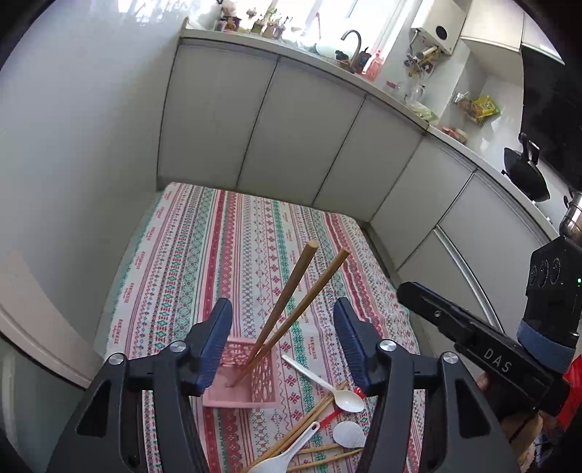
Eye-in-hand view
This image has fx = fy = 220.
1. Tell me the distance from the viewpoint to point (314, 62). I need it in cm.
I'd say 64.5 cm.
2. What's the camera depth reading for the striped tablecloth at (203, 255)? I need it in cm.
Depth: 41.5 cm.
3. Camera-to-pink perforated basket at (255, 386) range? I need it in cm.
That's 25.2 cm.
